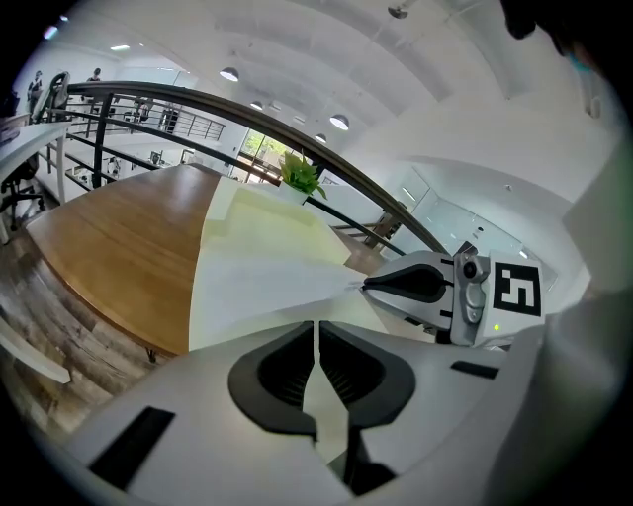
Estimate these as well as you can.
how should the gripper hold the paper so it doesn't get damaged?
pinch an edge gently, don't crumple it
Is the spot at (226, 138) in front of the spot at (390, 140), as seen from the camera? Yes or no?
No
How far off is the paper at pixel (262, 288) from whoever took this picture?
0.21 meters
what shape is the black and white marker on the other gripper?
roughly square
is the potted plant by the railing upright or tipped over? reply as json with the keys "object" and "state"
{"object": "potted plant", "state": "upright"}
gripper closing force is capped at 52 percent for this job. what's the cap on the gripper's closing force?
the closing force is capped at 52 percent.
how far apart the paper at pixel (262, 288) and the spot at (434, 177)
4.15 meters
